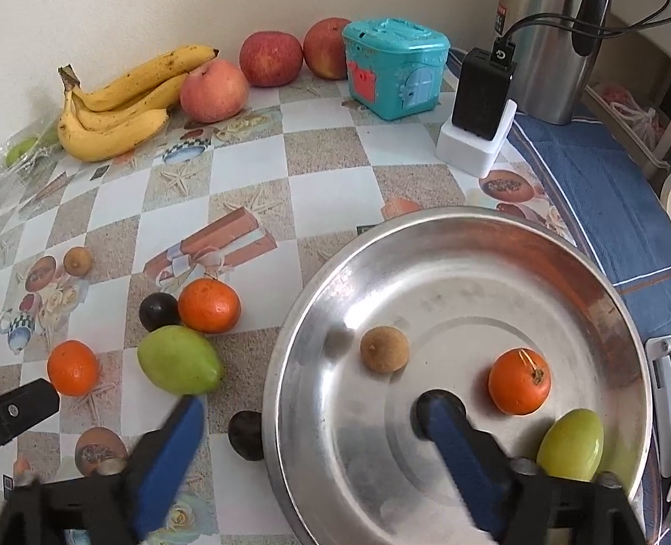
Looking through the camera, the point at column 553, row 196 is about 24.4 centimeters away.
From the viewpoint of this photo, the point at column 351, row 356 is 18.3 centimeters away.
Depth comparison of the point at column 417, row 496 and the point at column 116, row 337: the farther is the point at column 116, row 337.
Checking the point at column 340, row 197 against the point at column 206, row 325, the one with less depth is the point at column 206, row 325.
